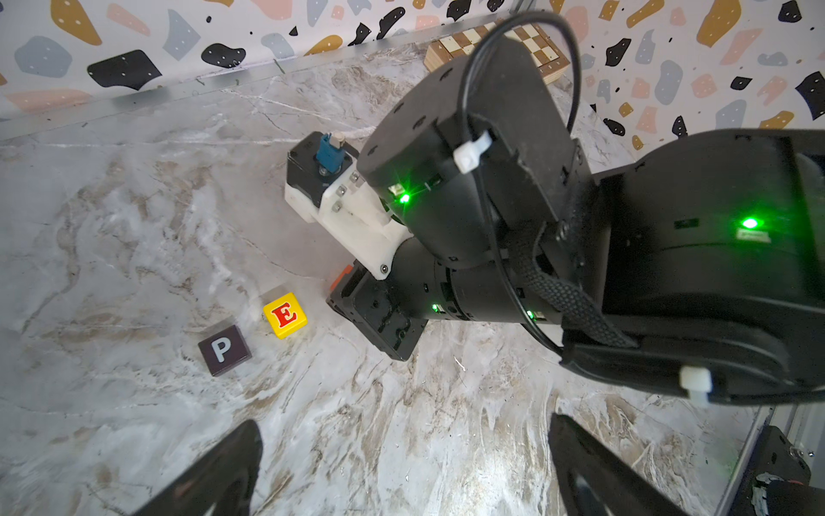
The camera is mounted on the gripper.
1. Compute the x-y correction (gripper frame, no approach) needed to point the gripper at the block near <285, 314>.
left 4.3 inches, down 2.5 inches
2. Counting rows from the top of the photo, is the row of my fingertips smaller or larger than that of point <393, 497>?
smaller
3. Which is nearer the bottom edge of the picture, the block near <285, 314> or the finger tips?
the finger tips
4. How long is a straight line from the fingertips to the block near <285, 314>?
7.7 inches
